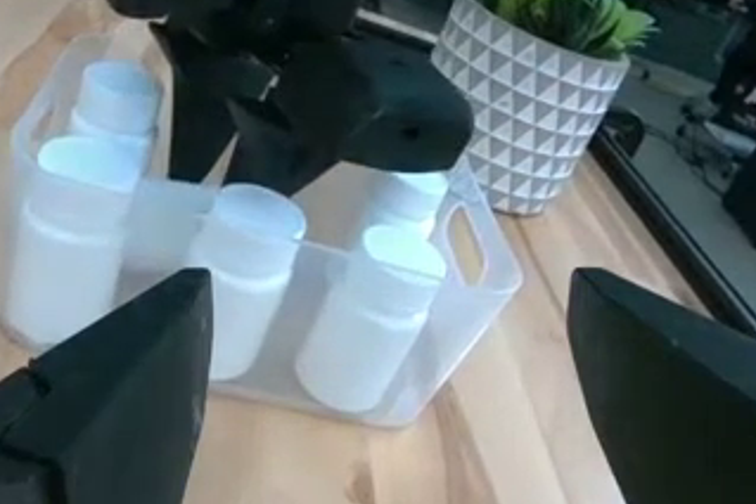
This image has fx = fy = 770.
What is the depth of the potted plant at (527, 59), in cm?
53.2
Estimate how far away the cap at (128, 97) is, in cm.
32.7
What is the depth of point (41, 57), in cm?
50.6
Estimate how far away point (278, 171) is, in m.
0.306
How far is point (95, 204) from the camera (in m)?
0.261
